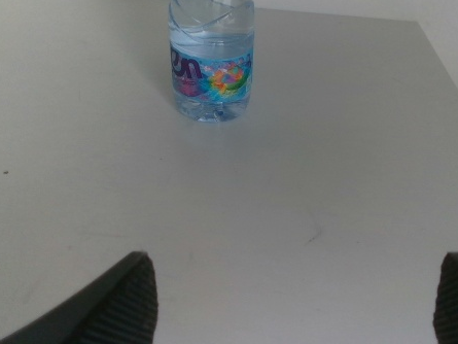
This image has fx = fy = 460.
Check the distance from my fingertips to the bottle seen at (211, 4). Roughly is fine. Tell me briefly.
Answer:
Straight-line range from the fingertips to the bottle: 253 mm.
